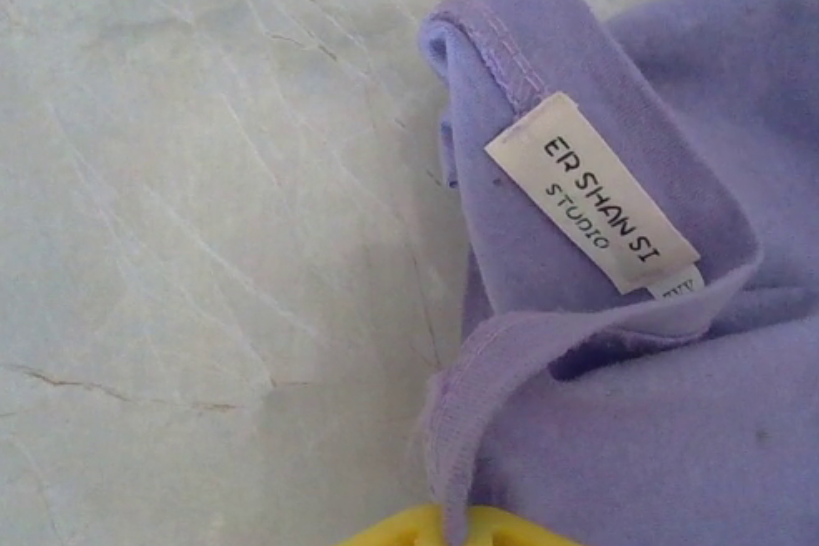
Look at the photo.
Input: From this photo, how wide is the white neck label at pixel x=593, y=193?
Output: around 1.7 centimetres
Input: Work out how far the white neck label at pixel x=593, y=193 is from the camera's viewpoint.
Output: around 12.5 centimetres
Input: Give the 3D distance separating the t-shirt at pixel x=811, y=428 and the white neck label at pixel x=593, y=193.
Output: around 5.9 centimetres
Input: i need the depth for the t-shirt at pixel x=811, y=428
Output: around 11.9 centimetres
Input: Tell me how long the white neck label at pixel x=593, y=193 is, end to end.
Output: around 4.3 centimetres
